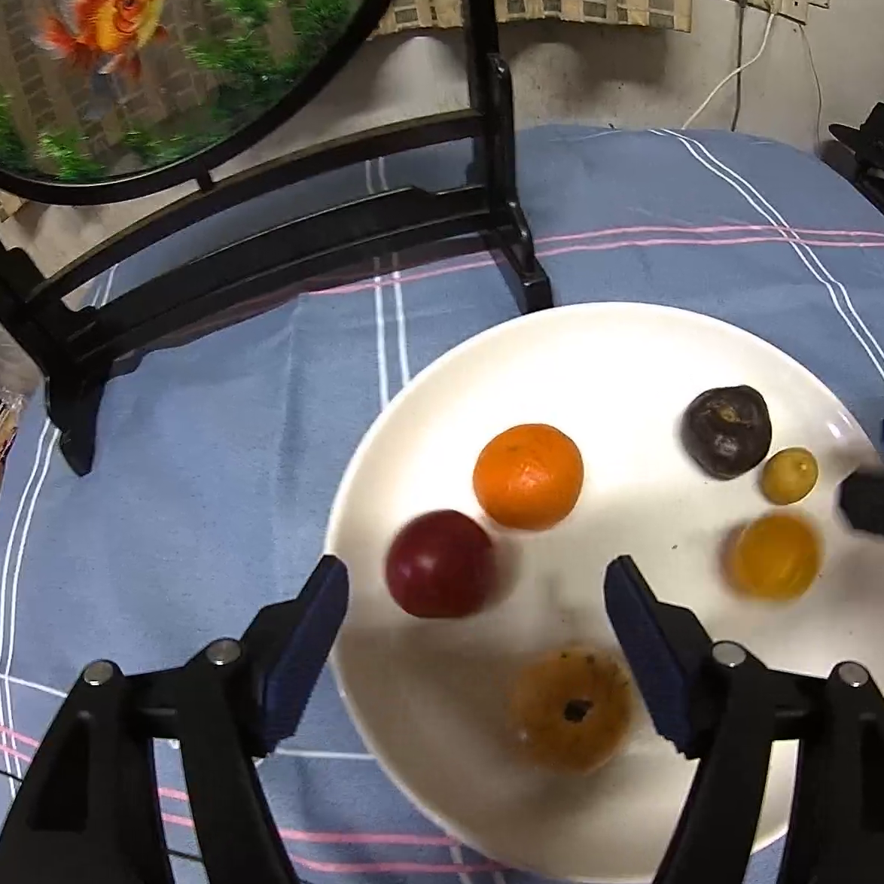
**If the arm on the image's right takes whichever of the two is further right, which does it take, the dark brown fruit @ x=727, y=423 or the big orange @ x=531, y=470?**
The dark brown fruit

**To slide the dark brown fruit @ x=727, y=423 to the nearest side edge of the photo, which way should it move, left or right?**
Right

